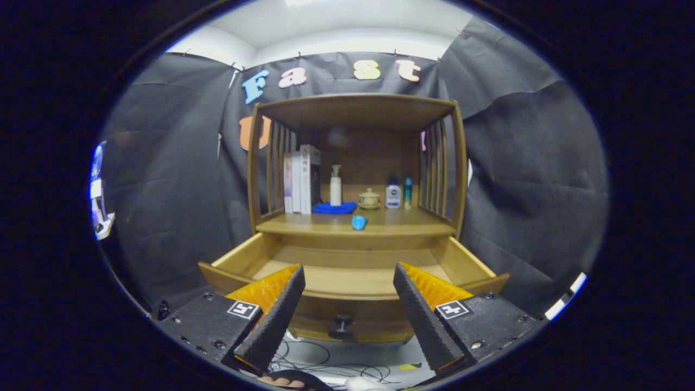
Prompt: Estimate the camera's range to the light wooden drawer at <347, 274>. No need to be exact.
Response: ~38 centimeters

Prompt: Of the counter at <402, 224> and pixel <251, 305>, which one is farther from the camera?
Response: the counter at <402, 224>

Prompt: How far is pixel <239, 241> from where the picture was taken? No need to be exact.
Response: ~104 centimeters

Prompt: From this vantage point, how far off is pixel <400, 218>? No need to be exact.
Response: ~53 centimeters

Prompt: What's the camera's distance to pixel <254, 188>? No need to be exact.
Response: ~41 centimeters

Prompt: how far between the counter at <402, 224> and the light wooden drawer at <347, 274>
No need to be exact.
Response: ~21 centimeters

